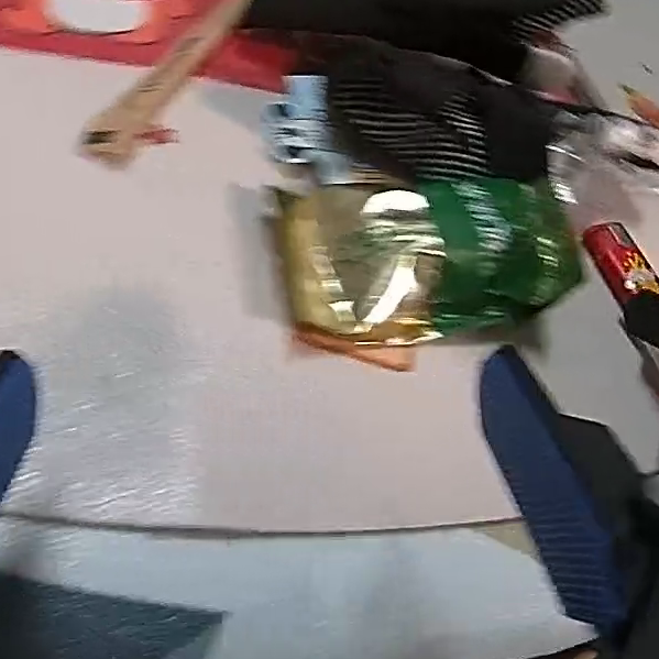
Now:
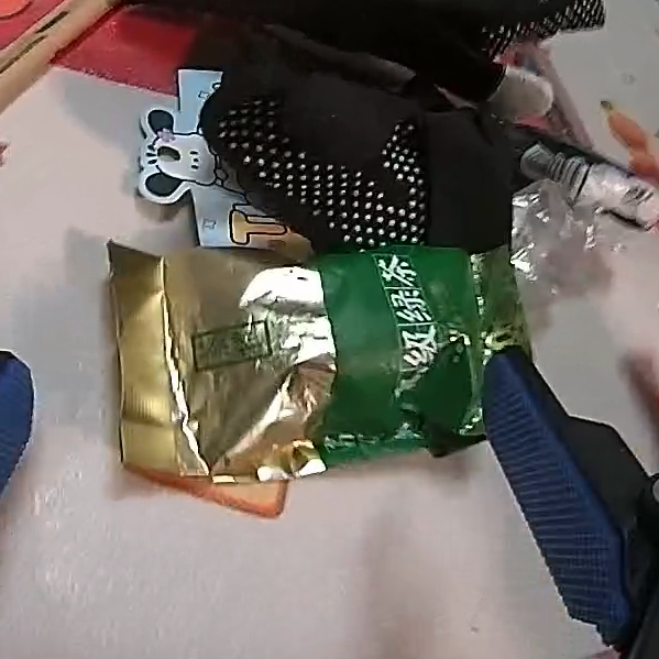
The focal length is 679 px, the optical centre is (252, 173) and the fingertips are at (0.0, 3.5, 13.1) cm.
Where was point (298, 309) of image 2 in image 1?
[409, 215]
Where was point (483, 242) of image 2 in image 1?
[530, 174]
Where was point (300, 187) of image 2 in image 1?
[390, 141]
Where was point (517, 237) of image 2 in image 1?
[556, 171]
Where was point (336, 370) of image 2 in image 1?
[443, 256]
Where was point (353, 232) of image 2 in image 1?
[433, 171]
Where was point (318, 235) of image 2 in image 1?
[408, 175]
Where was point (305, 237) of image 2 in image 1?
[398, 177]
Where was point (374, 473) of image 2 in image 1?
[475, 341]
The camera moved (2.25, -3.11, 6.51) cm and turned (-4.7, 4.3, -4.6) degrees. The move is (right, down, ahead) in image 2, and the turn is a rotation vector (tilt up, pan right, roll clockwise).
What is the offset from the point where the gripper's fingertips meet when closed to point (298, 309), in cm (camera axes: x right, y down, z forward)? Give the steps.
Same point in image 1: (409, 215)
Lens distortion: small
With the camera's turn undone = (409, 215) rotated by (4.7, -4.3, 4.6) degrees = (354, 169)
Disparity in y = 169 - 309 = -140 px
Pixels from centre = 169 - 173 = -4 px
Depth = (focal length * move down - pixels from centre * move ahead) / disparity = (679 * (-3.11) - (-4) * 6.51) / (-140) = (-2111.69 - (-26.04)) / (-140) = -2085.65 / (-140) = 14.9 cm
Right of the camera = (x - centre x) * depth / focal length = (298 - 252) * 14.9 / 679 = 1.0 cm
Down from the camera = (y - centre y) * depth / focal length = (309 - 173) * 14.9 / 679 = 3.0 cm
Offset = (right, down, depth) - fingertips = (1.0, 3.0, 14.9) - (0.0, 3.5, 13.1) = (1.0, -0.5, 1.8) cm
Between the fingers? no
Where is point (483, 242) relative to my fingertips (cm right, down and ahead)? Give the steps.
Same point in image 1: (530, 174)
Lens distortion: large, but it has little effect on this depth
With the camera's turn undone = (530, 174) rotated by (4.7, -4.3, 4.6) degrees = (474, 139)
Disparity in y = 139 - 242 = -103 px
Pixels from centre = 139 - 173 = -34 px
Depth = (focal length * move down - pixels from centre * move ahead) / disparity = (679 * (-3.11) - (-34) * 6.51) / (-103) = (-2111.69 - (-221.34)) / (-103) = -1890.35 / (-103) = 18.4 cm
Right of the camera ~ 6.5 cm
Down from the camera ~ 2.0 cm
Offset = (right, down, depth) - fingertips = (6.5, 2.0, 18.4) - (0.0, 3.5, 13.1) = (6.5, -1.5, 5.3) cm
Between the fingers? no
